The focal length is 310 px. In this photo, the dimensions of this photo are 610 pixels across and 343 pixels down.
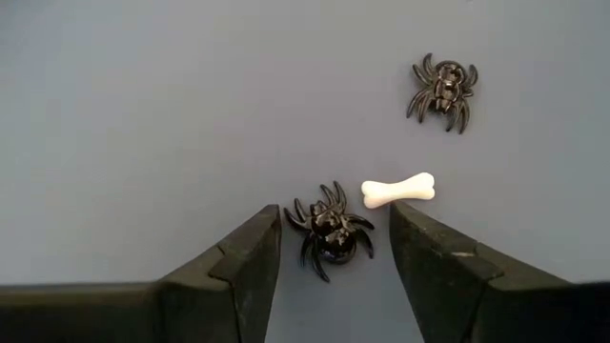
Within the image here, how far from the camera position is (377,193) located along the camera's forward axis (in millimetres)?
108

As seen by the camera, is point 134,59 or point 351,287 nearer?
point 351,287

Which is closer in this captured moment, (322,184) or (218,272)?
(218,272)

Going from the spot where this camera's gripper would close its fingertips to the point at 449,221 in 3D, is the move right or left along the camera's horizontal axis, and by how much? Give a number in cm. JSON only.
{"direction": "right", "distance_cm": 4.0}

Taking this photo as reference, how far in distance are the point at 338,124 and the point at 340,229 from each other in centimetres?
3.9

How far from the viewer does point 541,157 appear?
11.2 cm

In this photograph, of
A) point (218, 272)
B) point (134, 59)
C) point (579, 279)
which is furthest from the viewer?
point (134, 59)

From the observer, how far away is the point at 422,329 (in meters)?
0.084

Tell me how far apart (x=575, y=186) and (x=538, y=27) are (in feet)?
0.213

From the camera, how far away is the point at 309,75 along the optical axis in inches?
4.76

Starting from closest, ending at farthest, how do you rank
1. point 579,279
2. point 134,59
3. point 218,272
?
point 218,272 → point 579,279 → point 134,59

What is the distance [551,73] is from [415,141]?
0.061 metres

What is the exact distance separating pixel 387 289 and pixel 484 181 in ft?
0.170

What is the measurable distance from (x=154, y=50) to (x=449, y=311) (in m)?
0.135

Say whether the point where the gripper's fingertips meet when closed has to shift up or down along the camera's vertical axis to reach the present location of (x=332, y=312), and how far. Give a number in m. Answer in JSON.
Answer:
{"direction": "down", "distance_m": 0.028}

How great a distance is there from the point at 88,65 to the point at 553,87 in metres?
0.184

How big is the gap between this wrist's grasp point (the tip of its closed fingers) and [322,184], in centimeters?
1.5

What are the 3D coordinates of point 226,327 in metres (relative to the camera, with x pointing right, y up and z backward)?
(-0.014, -0.028, -0.055)

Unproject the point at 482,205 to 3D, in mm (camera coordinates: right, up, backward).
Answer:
(63, -12, -109)

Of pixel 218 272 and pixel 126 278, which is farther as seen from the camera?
pixel 126 278

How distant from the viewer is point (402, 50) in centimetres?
12.2

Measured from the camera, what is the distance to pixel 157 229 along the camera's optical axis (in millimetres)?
110

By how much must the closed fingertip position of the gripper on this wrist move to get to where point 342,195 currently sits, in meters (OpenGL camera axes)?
(0.003, 0.010, -0.001)

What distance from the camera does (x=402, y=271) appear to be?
9.5cm

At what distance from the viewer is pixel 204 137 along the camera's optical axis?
0.382 ft

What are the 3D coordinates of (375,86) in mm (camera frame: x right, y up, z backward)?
(27, 33, -119)

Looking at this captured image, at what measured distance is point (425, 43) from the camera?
123 mm
